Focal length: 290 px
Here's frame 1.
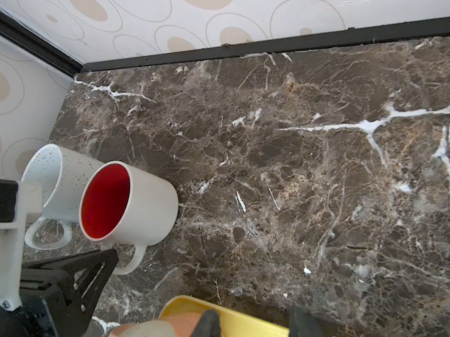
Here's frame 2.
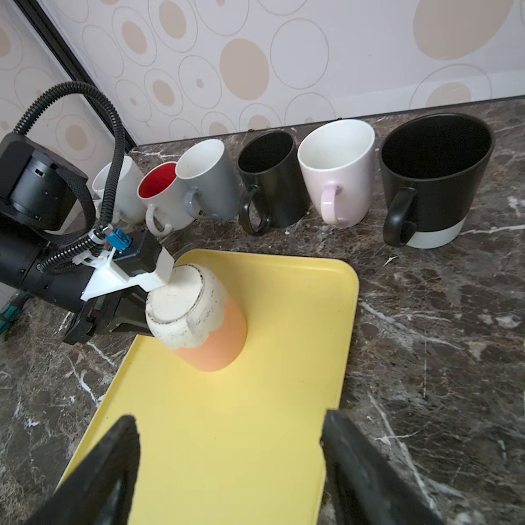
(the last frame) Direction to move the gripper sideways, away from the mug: left.
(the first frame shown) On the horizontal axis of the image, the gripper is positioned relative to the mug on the right.
